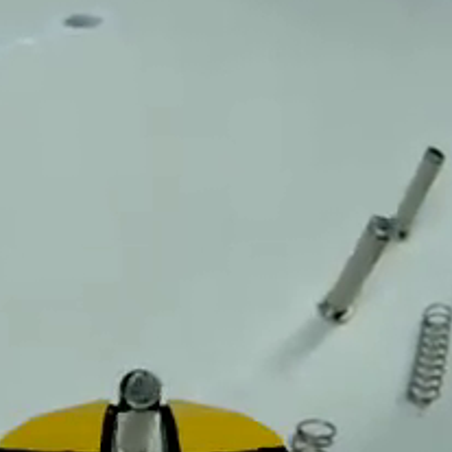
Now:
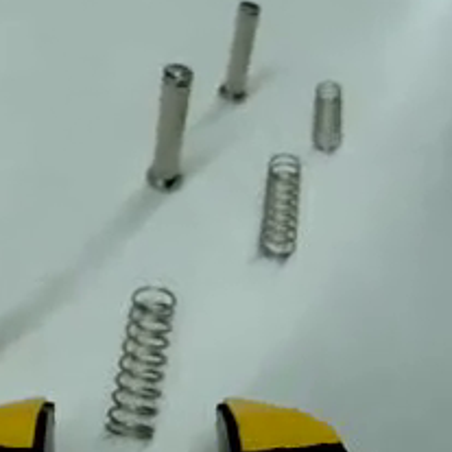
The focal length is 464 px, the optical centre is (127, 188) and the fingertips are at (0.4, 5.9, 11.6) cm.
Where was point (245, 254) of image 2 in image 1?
[394, 395]
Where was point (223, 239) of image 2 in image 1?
[377, 377]
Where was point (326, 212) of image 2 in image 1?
out of view
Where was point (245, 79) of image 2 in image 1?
[412, 219]
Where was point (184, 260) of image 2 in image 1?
[343, 394]
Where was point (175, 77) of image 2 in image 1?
[378, 230]
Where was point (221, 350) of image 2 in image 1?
out of view
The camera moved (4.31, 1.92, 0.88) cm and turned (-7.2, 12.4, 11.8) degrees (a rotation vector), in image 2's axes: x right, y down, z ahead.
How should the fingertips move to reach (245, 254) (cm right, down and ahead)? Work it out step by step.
Same point in image 1: (394, 395)
Lens distortion: too large to triangulate
Estimated depth ≈ 18.5 cm
Right of the camera ≈ 4.9 cm
Down from the camera ≈ 2.7 cm
From the fingertips = (right, down, depth) - fingertips = (4.9, 2.7, 18.5) - (0.4, 5.9, 11.6) = (4.5, -3.2, 6.9) cm
Between the fingers? no
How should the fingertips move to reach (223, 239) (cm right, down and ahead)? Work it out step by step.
Same point in image 1: (377, 377)
Lens distortion: too large to triangulate
Estimated depth ≈ 19.0 cm
Right of the camera = (x - centre x) * depth / focal length = (223 - 127) * 19.0 / 464 = 3.9 cm
Down from the camera = (y - centre y) * depth / focal length = (239 - 188) * 19.0 / 464 = 2.1 cm
From the fingertips = (right, down, depth) - fingertips = (3.9, 2.1, 19.0) - (0.4, 5.9, 11.6) = (3.5, -3.8, 7.4) cm
Between the fingers? no
